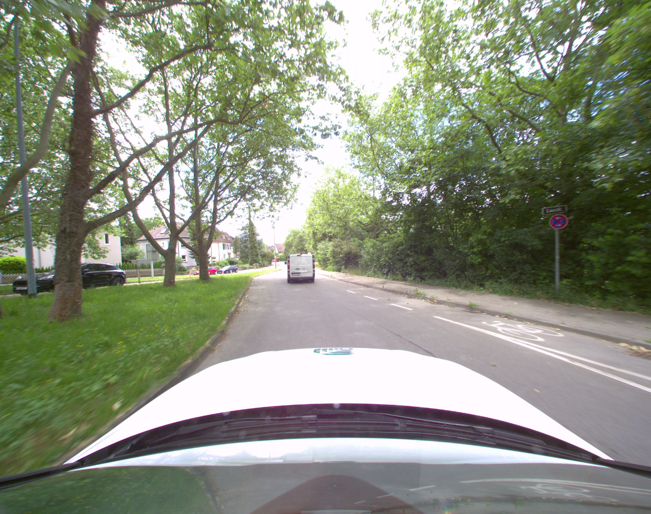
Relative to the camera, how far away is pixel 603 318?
519 centimetres

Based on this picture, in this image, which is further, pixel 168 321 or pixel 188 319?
pixel 188 319

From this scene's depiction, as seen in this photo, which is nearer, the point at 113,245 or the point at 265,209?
the point at 265,209

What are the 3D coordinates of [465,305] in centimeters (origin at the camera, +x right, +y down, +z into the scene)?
(401, 147, 725)

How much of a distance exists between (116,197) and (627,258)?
12.2 metres

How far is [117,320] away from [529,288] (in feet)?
37.7

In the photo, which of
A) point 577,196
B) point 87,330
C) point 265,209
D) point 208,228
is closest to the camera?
point 87,330

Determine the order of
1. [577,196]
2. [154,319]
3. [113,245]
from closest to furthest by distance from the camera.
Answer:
[154,319] < [577,196] < [113,245]

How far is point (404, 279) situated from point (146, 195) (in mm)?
12546

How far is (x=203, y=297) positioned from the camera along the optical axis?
895cm

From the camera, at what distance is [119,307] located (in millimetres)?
7038

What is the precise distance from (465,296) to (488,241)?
7.76 feet

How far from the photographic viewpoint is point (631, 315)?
5.28 meters

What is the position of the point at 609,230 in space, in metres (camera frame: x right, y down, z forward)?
(6.73, -0.60, 5.87)

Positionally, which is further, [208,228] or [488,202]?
[208,228]

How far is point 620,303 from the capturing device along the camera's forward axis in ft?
19.4

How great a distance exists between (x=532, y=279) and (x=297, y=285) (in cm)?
1103

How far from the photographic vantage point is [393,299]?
8831 millimetres

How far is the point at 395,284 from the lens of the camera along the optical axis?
12580mm

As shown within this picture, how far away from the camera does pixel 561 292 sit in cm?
675

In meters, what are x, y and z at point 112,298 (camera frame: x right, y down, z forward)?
(-8.27, 1.62, 9.28)

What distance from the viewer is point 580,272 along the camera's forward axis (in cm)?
725

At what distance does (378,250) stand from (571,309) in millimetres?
13512
